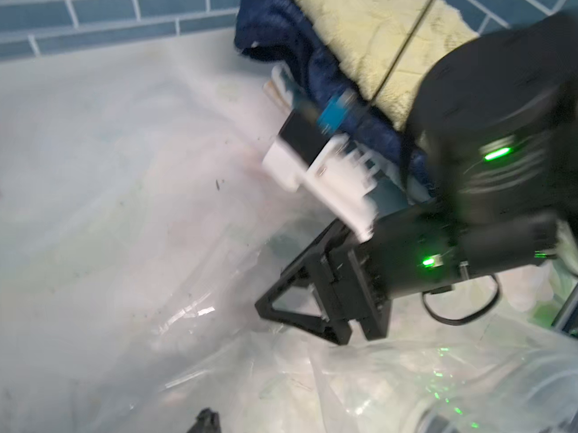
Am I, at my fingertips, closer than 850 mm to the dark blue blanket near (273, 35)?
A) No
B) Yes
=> B)
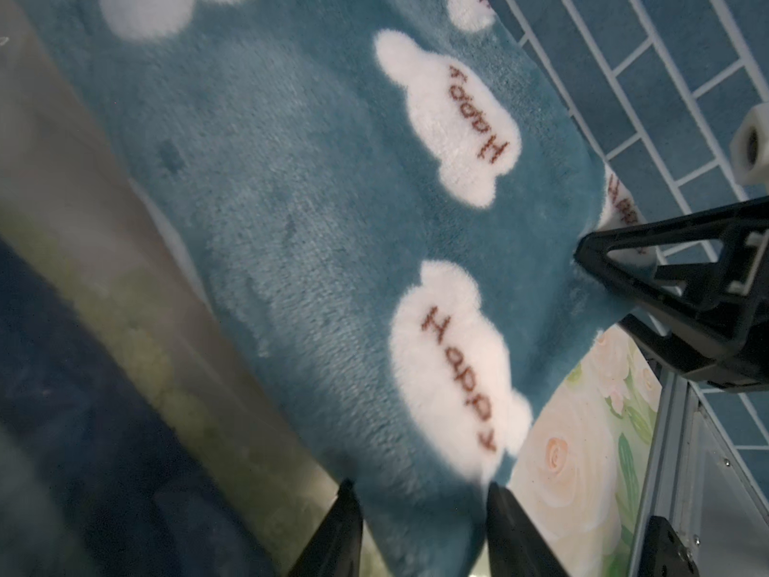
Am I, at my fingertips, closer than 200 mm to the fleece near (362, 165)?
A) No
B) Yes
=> B)
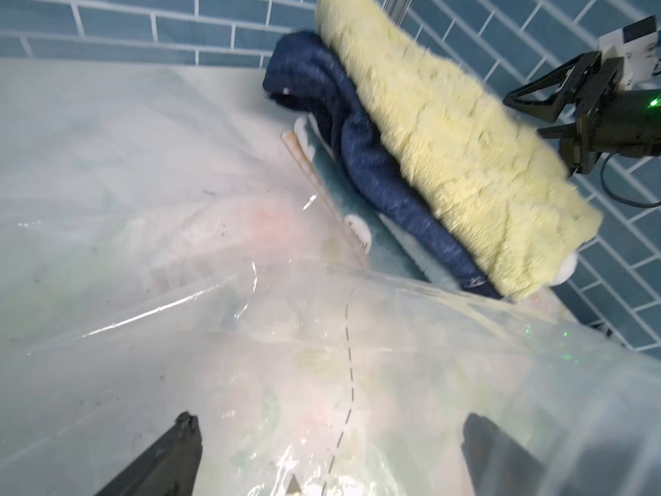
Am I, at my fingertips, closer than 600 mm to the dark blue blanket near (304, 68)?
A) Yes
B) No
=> A)
